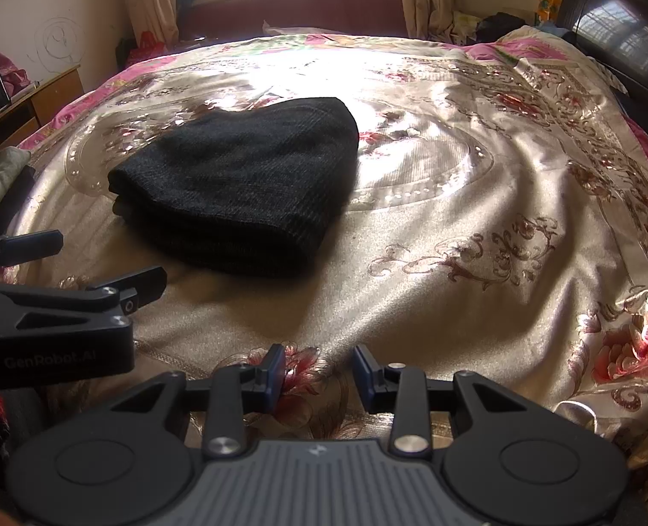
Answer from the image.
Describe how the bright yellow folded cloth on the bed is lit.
The folded cloth is black, sunlit from behind.
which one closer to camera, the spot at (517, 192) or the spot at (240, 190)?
The spot at (240, 190) is the nearer one.
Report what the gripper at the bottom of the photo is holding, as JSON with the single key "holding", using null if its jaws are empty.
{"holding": null}
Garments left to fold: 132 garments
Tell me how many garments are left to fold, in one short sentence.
There are 132 garments left to fold.
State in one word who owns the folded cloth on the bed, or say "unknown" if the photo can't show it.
Unknown
